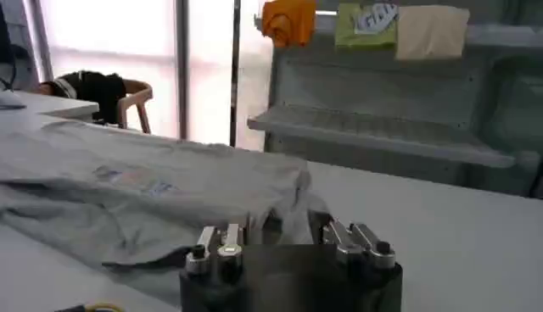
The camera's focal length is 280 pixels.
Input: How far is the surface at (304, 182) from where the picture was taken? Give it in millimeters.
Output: around 418 millimeters
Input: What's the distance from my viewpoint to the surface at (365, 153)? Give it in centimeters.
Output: around 134.5 centimeters
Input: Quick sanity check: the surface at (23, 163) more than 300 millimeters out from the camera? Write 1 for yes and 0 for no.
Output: 1
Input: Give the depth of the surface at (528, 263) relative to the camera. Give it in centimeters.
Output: around 28.7 centimeters
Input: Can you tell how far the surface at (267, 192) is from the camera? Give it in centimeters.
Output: around 37.8 centimeters
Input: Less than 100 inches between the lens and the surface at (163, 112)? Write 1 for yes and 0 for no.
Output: 1
